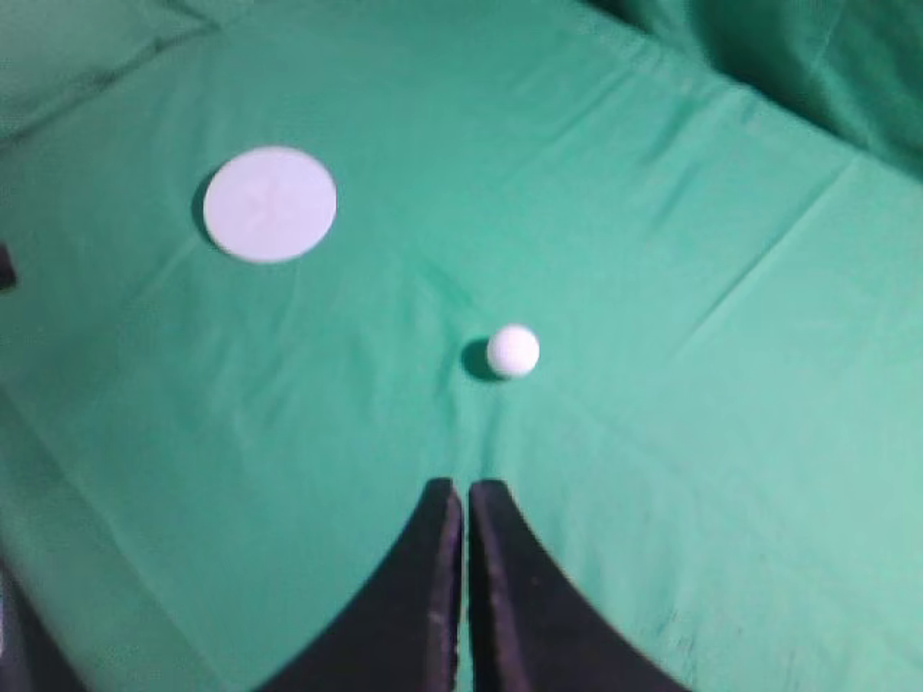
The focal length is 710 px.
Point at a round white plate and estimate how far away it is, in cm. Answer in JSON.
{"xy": [270, 198], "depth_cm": 67.1}
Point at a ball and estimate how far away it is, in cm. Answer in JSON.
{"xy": [514, 345], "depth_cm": 54.5}
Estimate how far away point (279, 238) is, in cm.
65.2
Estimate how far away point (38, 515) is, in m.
0.536
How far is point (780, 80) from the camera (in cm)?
71.0
